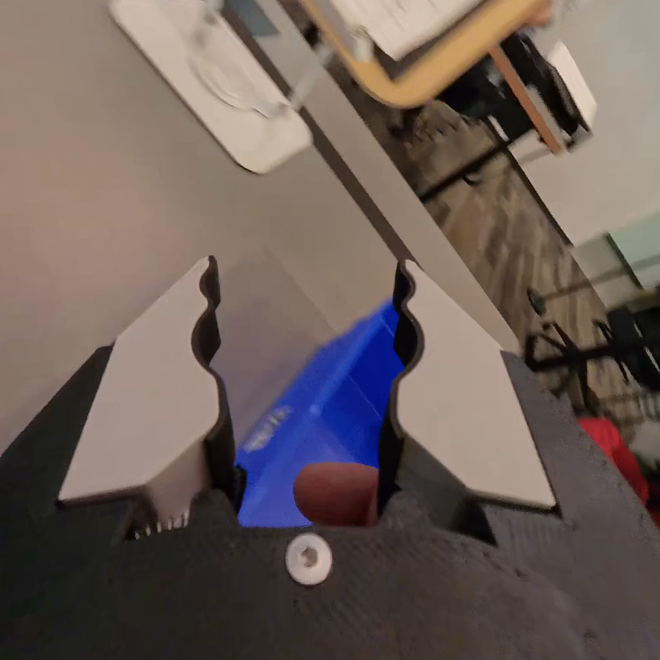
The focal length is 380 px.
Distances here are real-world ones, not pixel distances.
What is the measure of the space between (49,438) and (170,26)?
1.690 ft

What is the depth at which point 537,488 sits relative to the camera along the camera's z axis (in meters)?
0.067

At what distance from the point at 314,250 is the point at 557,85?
5.331 ft

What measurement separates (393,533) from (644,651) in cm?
3.1

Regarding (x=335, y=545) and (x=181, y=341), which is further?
(x=181, y=341)

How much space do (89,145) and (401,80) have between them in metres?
0.284

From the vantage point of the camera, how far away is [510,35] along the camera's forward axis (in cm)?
134.1

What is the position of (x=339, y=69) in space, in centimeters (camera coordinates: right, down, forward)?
(4.6, -160.5, 220.5)

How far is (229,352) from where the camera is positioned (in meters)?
0.330

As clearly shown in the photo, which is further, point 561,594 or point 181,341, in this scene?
point 181,341

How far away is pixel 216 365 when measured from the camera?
319 mm

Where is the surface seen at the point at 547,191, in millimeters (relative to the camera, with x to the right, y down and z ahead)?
(2349, -1536, 4190)

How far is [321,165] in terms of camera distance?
519 mm

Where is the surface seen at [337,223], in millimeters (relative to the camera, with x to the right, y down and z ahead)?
(7, -144, 498)

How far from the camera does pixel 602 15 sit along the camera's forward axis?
3169 mm

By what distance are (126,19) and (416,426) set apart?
50.3 centimetres

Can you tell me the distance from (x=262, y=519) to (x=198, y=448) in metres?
0.267

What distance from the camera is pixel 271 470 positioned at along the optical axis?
0.219 metres

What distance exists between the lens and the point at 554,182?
4106 millimetres

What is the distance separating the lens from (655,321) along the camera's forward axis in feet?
8.332
